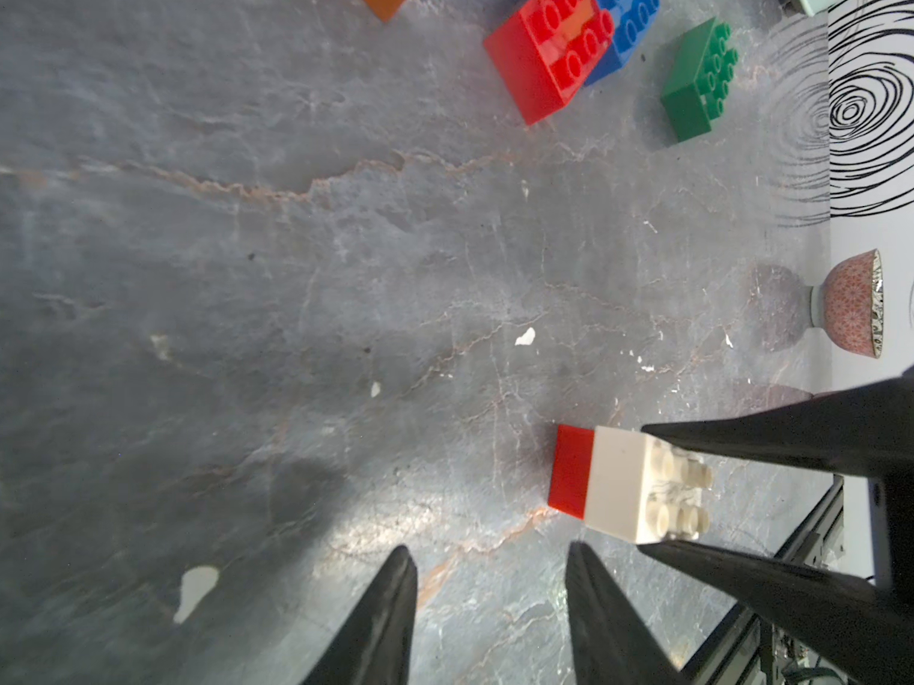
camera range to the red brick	15.8 centimeters
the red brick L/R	right
